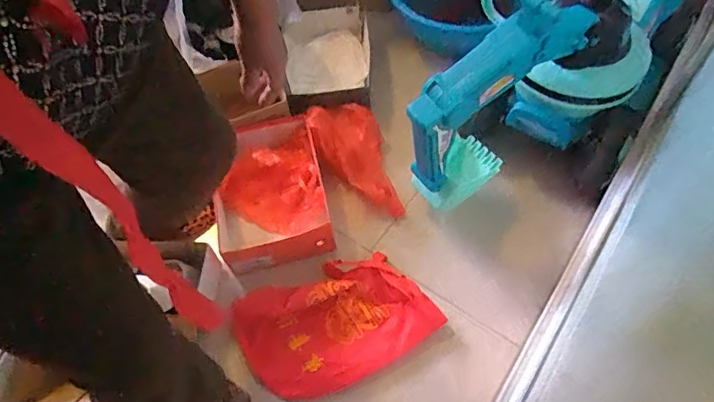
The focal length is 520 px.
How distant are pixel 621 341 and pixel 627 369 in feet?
0.201

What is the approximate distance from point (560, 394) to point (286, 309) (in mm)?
547

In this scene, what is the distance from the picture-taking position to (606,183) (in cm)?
98.1

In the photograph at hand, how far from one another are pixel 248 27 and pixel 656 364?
3.412ft

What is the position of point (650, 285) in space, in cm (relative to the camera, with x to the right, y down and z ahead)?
(64.9, 18.7, 114.2)

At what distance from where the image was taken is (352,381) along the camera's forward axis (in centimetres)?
93.2

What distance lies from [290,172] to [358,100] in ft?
0.830

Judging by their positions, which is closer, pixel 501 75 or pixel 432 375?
pixel 501 75

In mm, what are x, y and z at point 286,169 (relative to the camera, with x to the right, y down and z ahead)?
(-150, -67, 1103)

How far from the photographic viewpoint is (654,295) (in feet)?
3.724

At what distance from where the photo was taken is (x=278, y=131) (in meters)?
1.130

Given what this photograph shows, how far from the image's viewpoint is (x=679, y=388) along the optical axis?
3.236 ft

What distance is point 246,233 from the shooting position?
1.089m

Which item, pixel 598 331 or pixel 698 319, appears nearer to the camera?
pixel 698 319

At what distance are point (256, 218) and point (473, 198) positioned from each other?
1.554 ft

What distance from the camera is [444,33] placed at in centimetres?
122.5

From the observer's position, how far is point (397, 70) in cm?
138.2

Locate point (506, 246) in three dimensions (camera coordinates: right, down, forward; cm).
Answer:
(30.8, 9.3, 106.1)

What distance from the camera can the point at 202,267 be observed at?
99.0cm

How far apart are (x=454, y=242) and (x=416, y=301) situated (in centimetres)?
18.9

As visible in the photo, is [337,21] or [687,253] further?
[337,21]

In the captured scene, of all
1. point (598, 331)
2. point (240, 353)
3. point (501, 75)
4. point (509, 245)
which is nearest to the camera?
point (501, 75)

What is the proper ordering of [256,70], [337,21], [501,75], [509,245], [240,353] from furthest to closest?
[337,21] > [509,245] > [240,353] > [501,75] > [256,70]
